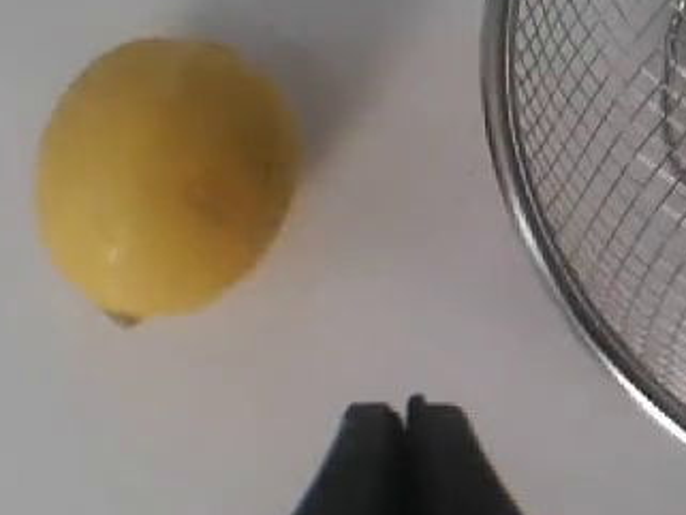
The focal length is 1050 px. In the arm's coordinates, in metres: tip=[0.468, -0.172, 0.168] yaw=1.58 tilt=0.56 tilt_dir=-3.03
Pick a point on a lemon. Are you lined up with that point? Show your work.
Lemon: at (172, 152)
Going straight down, the gripper lands at: (433, 440)
Offset right in the image ≈ -0.055 m
Offset up in the image ≈ 0.062 m
Image right, in the arm's axes = (cos(yaw), sin(yaw)) = (cos(1.58), sin(1.58)) = (-0.009, 1.000)
Image up, in the arm's axes = (-sin(yaw), cos(yaw)) = (-1.000, -0.009)
Move = offset right · image right + offset up · image up = -0.055 · (-0.009, 1.000) + 0.062 · (-1.000, -0.009) = (-0.062, -0.056) m
New position = tip + move = (0.468, -0.172) + (-0.062, -0.056) = (0.406, -0.228) m
Length of the move = √((-0.062)² + (-0.056)²) = 0.084 m
Lined up (within 0.02 m)? 0.084 ≥ 0.02, so no
